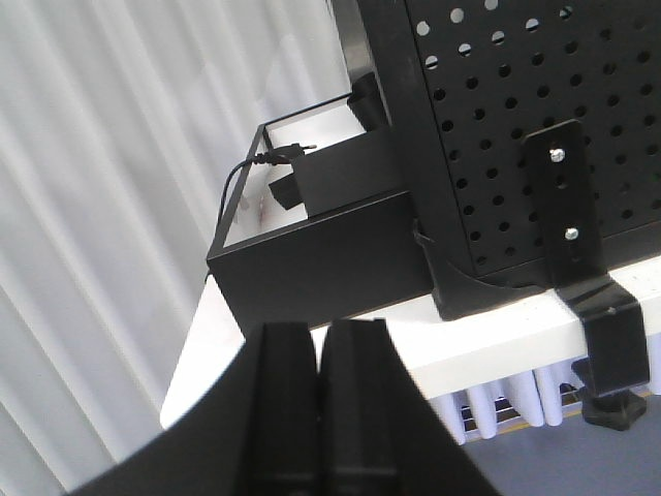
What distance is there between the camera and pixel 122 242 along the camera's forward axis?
1.083 metres

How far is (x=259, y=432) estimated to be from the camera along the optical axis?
0.249 ft

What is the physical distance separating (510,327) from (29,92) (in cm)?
100.4

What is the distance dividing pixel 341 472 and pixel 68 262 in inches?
43.72

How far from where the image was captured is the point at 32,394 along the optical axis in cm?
120.5

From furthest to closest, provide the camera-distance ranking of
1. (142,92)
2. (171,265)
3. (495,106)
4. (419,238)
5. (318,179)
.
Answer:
(171,265) → (142,92) → (318,179) → (419,238) → (495,106)

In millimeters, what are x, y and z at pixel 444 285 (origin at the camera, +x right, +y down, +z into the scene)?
(72, 34, 291)

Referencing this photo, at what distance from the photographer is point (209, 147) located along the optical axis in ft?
3.332

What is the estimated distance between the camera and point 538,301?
0.290 m

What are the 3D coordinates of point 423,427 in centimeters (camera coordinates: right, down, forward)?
(1.6, 3.0, 7.7)

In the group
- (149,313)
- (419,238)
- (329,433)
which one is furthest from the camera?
(149,313)

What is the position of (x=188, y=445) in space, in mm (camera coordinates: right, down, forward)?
(-17, 29, 69)

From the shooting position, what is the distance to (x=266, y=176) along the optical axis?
22.19 inches

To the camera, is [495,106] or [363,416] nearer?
[363,416]

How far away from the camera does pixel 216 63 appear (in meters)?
0.976

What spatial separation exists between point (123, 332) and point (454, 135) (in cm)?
104.3

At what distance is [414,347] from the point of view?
0.296 meters

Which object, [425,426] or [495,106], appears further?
[495,106]

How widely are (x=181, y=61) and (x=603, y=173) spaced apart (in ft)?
2.801

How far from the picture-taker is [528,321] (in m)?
0.281

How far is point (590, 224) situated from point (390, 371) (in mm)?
228

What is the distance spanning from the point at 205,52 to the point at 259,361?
3.191 feet

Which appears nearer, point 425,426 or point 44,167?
point 425,426
